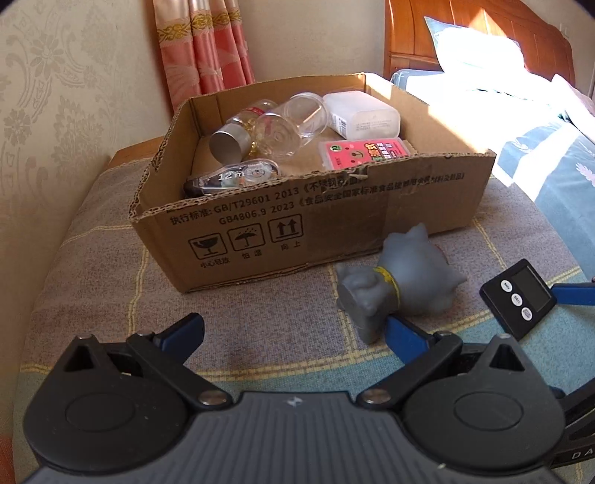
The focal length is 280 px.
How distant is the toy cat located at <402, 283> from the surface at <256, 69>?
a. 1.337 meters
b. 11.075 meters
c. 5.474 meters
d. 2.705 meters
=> a
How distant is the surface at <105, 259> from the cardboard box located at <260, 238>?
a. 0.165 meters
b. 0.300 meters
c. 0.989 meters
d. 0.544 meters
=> a
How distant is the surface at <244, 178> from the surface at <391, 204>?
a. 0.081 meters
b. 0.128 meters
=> b
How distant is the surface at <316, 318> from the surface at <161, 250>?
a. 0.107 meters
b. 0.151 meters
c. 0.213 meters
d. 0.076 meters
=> a
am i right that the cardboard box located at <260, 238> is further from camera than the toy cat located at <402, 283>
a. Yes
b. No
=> a
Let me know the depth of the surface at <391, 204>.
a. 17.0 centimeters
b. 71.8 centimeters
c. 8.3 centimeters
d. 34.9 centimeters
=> a
